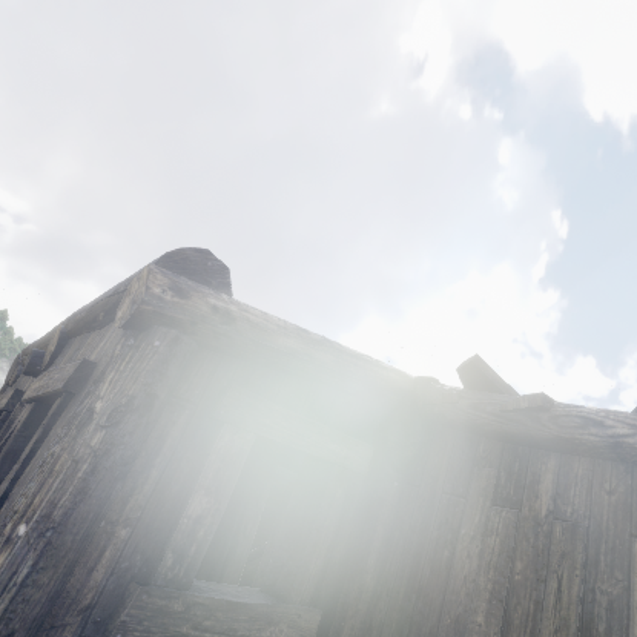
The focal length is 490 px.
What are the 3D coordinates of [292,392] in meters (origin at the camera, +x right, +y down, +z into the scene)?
(-0.17, 0.56, 3.54)

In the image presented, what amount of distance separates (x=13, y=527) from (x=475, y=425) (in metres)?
2.92

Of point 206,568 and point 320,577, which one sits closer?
point 320,577

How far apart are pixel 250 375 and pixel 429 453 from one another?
5.35 feet

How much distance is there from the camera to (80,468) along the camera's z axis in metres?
2.57

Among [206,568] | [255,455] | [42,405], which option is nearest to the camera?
[42,405]

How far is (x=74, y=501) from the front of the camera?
2500 millimetres

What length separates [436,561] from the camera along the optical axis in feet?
10.5

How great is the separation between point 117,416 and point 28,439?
1606mm

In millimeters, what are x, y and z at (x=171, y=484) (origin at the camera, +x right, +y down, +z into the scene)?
(-838, 984, 2883)

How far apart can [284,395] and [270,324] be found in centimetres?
50

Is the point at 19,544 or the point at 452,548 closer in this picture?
the point at 19,544

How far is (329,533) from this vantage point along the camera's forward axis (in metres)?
3.38

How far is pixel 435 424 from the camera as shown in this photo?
4.04m

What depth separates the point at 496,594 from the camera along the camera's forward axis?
8.89 feet

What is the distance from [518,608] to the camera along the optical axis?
102 inches

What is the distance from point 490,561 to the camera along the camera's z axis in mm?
2872

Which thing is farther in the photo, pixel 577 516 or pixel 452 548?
pixel 452 548

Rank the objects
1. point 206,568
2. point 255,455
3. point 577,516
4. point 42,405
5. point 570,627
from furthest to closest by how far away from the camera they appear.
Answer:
point 255,455
point 206,568
point 42,405
point 577,516
point 570,627

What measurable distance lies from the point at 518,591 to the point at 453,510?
0.78 m

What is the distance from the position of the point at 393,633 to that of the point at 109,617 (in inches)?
70.6

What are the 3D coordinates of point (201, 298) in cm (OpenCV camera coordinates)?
(-69, -9, 317)

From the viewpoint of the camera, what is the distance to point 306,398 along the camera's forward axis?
11.8ft
